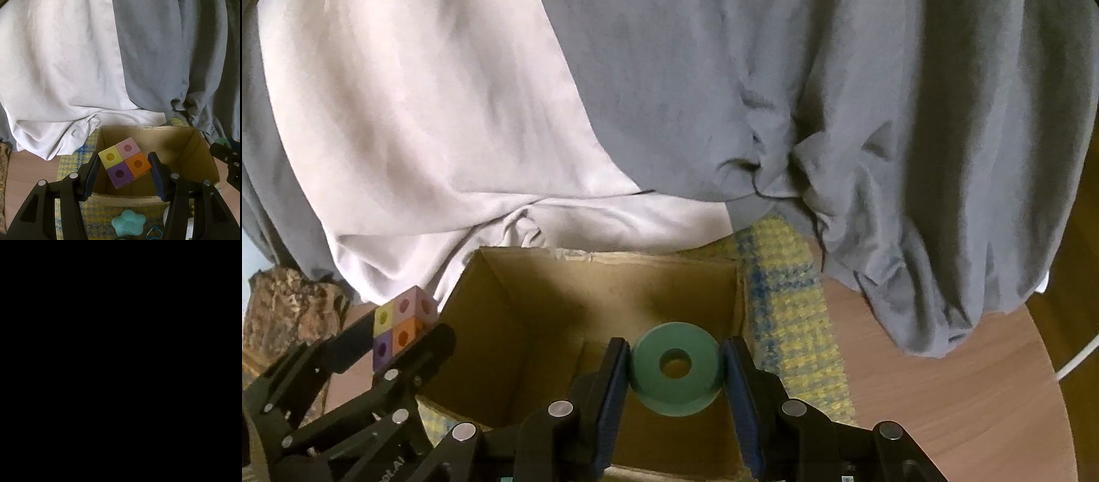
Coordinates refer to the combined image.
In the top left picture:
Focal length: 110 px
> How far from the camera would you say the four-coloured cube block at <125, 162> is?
10.1cm
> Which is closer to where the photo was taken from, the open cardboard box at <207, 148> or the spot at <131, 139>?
the spot at <131, 139>
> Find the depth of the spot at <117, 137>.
25.9cm
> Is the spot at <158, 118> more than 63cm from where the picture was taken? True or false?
false
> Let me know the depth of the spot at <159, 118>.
45.5cm
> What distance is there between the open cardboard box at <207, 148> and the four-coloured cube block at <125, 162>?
20.2cm
